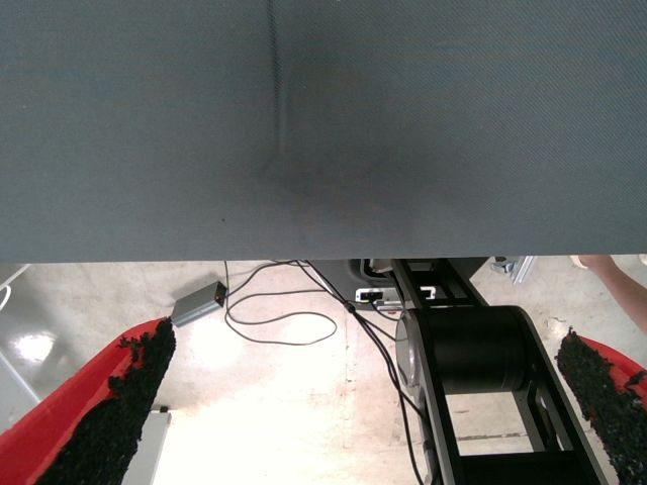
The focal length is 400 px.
> How far back from the lens is the point at (100, 387)?
about 2.8 inches
> Please compute the straight-line distance between the point at (100, 387) and the point at (69, 385).
about 0.2 inches
> Camera-to-point at (69, 385) range?
about 2.8 inches
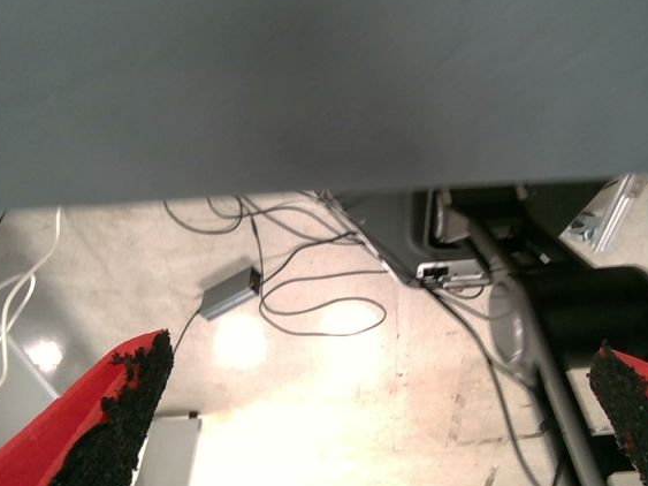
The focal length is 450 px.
> How far back from the lens is the point at (612, 324)?
about 19.7 inches
> Please compute the straight-line distance between the point at (612, 324) and the point at (397, 128).
about 17.5 inches
> Camera-to-point at (286, 313) range?
about 64.6 inches
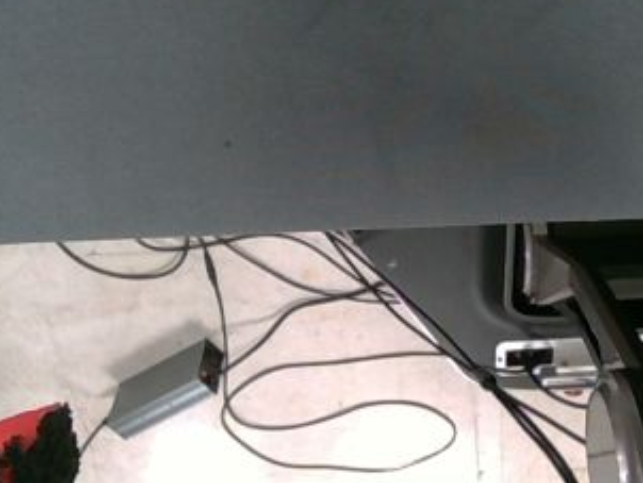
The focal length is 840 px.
> How far back from the lens is the point at (343, 360)?
about 60.3 inches
> Please compute the straight-line distance between the point at (141, 345) and the point at (350, 73).
about 54.2 inches
> Camera-to-point at (175, 9) range?
about 8.1 inches
